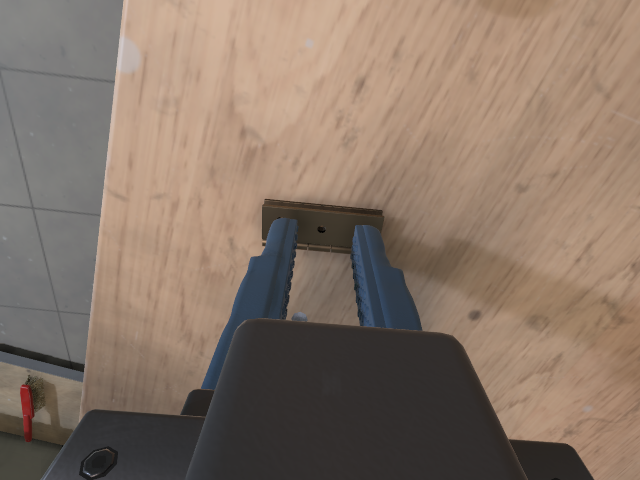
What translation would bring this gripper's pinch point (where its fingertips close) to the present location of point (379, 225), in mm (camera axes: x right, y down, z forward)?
(29, -7, 26)

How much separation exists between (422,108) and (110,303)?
0.701 ft

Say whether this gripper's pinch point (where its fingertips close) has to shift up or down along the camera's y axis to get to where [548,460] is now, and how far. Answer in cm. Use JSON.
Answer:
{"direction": "down", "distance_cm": 3.6}

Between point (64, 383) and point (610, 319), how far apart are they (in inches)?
64.81

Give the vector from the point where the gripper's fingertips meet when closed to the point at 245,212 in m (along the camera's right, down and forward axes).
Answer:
(-0.043, -0.014, 0.033)

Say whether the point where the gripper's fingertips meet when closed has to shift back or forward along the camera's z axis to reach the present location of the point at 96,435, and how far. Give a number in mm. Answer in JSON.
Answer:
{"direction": "back", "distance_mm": 113}

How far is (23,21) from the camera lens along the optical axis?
930mm

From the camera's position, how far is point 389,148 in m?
0.18

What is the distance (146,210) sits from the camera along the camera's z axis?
7.94 inches

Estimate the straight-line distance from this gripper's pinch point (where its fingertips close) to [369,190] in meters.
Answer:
0.04

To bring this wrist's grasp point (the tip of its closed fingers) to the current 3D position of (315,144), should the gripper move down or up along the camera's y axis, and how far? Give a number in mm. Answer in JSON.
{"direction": "up", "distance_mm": 47}

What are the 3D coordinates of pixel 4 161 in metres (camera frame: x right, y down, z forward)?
(-0.933, -0.232, 1.088)

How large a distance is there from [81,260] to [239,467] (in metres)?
1.44

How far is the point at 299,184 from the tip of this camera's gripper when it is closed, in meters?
0.04

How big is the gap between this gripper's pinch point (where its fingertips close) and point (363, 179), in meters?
0.04

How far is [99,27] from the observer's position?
36.73 inches

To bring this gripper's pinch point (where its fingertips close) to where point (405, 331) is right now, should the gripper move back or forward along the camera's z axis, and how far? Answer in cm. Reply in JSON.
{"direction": "back", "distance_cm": 11.8}

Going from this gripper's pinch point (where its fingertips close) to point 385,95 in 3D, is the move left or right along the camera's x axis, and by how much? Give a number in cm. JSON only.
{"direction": "right", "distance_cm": 2.9}

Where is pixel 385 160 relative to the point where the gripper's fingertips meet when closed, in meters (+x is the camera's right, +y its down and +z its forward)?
(0.031, -0.040, 0.019)

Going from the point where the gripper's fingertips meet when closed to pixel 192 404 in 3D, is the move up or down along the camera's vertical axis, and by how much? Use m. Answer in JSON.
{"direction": "down", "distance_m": 0.032}
